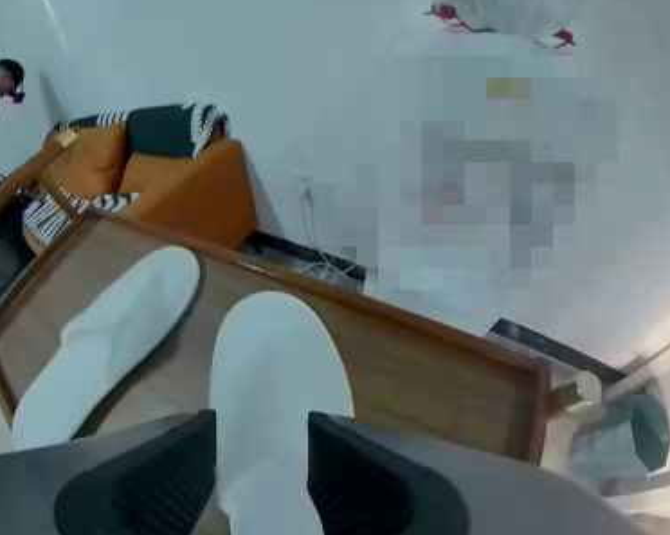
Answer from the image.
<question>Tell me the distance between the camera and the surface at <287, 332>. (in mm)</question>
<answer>Around 206 mm.</answer>
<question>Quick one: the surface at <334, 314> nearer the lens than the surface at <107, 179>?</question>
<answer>Yes.</answer>
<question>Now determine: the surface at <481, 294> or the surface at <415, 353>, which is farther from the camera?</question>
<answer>The surface at <481, 294>.</answer>
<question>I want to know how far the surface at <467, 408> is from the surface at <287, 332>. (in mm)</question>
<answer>Around 151 mm.</answer>
